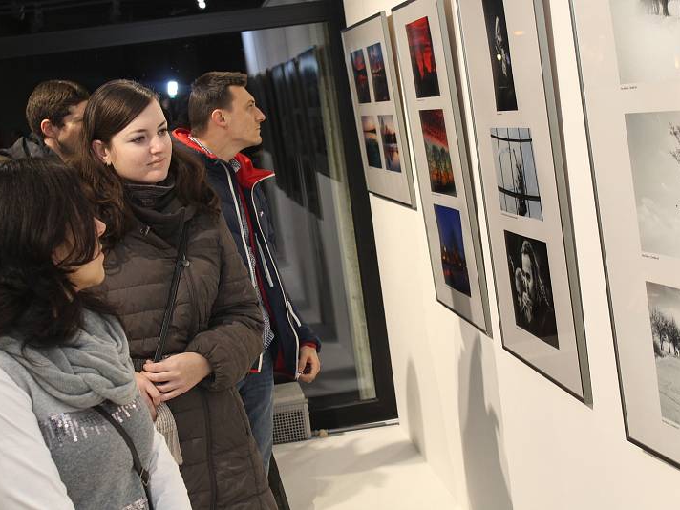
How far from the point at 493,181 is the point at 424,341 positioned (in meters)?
1.72

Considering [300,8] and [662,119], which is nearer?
[662,119]

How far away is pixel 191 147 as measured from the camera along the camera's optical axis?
3.30 meters

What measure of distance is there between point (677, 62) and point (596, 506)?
4.00ft

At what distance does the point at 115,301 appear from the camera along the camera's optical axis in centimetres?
246

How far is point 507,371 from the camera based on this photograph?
2.86 metres

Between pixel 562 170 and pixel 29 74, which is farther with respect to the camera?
pixel 29 74

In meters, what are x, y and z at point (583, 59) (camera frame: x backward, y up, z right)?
(-1.78, 0.37, 0.46)

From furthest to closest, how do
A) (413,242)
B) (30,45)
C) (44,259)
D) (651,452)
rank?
(30,45), (413,242), (651,452), (44,259)

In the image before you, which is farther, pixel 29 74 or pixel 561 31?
pixel 29 74

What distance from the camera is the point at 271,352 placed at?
11.3ft

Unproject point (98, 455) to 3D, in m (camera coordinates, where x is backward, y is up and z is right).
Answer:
(-1.50, -0.32, -0.38)

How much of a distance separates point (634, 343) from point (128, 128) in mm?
1466

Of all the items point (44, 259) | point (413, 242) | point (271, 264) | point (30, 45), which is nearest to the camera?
point (44, 259)

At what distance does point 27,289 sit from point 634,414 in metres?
1.17

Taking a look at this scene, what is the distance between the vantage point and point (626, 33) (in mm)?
1603

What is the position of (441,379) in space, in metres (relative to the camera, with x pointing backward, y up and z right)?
(-3.93, -0.52, 0.43)

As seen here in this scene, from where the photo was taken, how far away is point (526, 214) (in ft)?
7.61

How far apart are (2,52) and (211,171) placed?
2.04m

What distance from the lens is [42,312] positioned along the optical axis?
4.81 ft

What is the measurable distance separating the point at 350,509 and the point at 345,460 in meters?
0.59

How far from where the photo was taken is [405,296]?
441cm

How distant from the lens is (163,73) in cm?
485
